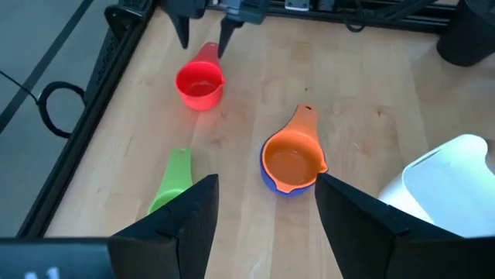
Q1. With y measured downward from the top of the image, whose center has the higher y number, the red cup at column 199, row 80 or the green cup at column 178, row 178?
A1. The green cup.

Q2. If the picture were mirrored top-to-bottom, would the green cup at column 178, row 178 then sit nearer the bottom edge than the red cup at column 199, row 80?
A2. No.

